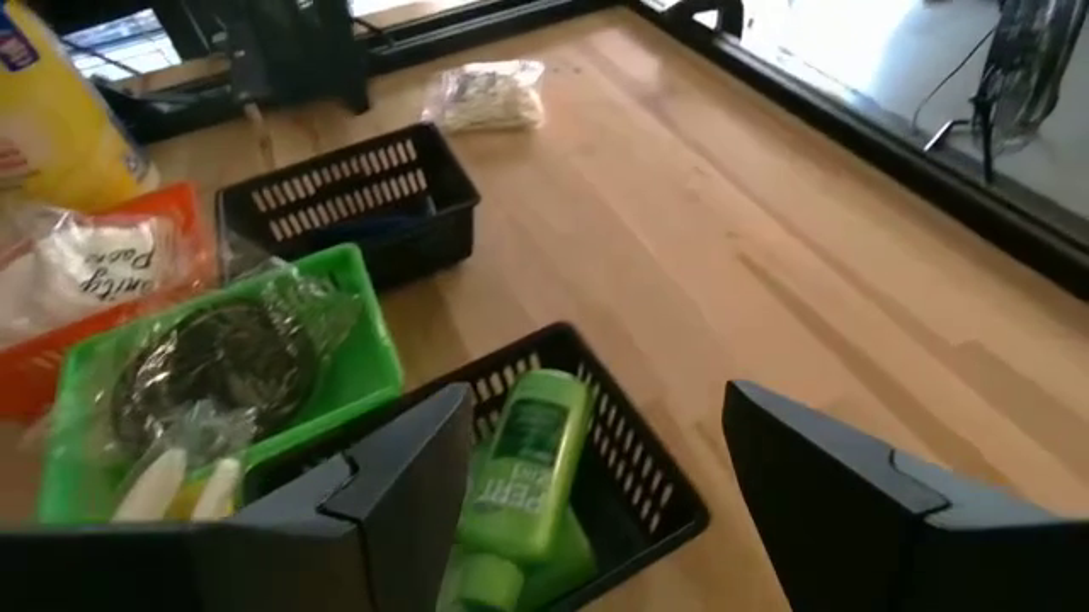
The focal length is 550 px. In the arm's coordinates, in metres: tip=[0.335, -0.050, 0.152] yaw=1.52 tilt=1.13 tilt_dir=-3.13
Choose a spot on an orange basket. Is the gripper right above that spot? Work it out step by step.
Orange basket: pixel (31, 359)
Going straight down, the gripper lands at: (631, 576)
Gap right in the image ≈ -0.304 m
Gap up in the image ≈ 0.116 m
Image right, in the arm's axes = (cos(yaw), sin(yaw)) = (cos(1.52), sin(1.52)) = (0.051, 0.999)
Image up, in the arm's axes = (-sin(yaw), cos(yaw)) = (-0.999, 0.051)
Move = gap right * image right + gap up * image up = -0.304 * (0.051, 0.999) + 0.116 * (-0.999, 0.051) = (-0.131, -0.298) m
Target = tip + move = (0.335, -0.050) + (-0.131, -0.298) = (0.204, -0.348) m
Distance to move = sqrt((-0.131)^2 + (-0.298)^2) = 0.326 m
Lined up (within 0.02 m)? 0.326 >= 0.02, so no
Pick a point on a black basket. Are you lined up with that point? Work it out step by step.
Black basket: pixel (383, 196)
Going straight down, the gripper lands at: (631, 576)
Gap right in the image ≈ -0.159 m
Gap up in the image ≈ 0.281 m
Image right, in the arm's axes = (cos(yaw), sin(yaw)) = (cos(1.52), sin(1.52)) = (0.051, 0.999)
Image up, in the arm's axes = (-sin(yaw), cos(yaw)) = (-0.999, 0.051)
Move = gap right * image right + gap up * image up = -0.159 * (0.051, 0.999) + 0.281 * (-0.999, 0.051) = (-0.289, -0.145) m
Target = tip + move = (0.335, -0.050) + (-0.289, -0.145) = (0.046, -0.195) m
Distance to move = sqrt((-0.289)^2 + (-0.145)^2) = 0.323 m
Lined up (within 0.02 m)? 0.323 >= 0.02, so no
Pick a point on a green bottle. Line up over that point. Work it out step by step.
Green bottle: pixel (513, 512)
Going straight down, the gripper lands at: (631, 576)
Gap right in the image ≈ -0.042 m
Gap up in the image ≈ 0.023 m
Image right, in the arm's axes = (cos(yaw), sin(yaw)) = (cos(1.52), sin(1.52)) = (0.051, 0.999)
Image up, in the arm's axes = (-sin(yaw), cos(yaw)) = (-0.999, 0.051)
Move = gap right * image right + gap up * image up = -0.042 * (0.051, 0.999) + 0.023 * (-0.999, 0.051) = (-0.025, -0.041) m
Target = tip + move = (0.335, -0.050) + (-0.025, -0.041) = (0.310, -0.091) m
Distance to move = sqrt((-0.025)^2 + (-0.041)^2) = 0.048 m
Lined up before the move (within 0.02 m)? 0.048 >= 0.02, so no
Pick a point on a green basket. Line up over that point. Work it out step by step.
Green basket: pixel (361, 381)
Going straight down, the gripper lands at: (631, 576)
Gap right in the image ≈ -0.140 m
Gap up in the image ≈ 0.118 m
Image right, in the arm's axes = (cos(yaw), sin(yaw)) = (cos(1.52), sin(1.52)) = (0.051, 0.999)
Image up, in the arm's axes = (-sin(yaw), cos(yaw)) = (-0.999, 0.051)
Move = gap right * image right + gap up * image up = -0.140 * (0.051, 0.999) + 0.118 * (-0.999, 0.051) = (-0.125, -0.134) m
Target = tip + move = (0.335, -0.050) + (-0.125, -0.134) = (0.210, -0.184) m
Distance to move = sqrt((-0.125)^2 + (-0.134)^2) = 0.183 m
Lined up before the move (within 0.02 m)? 0.183 >= 0.02, so no
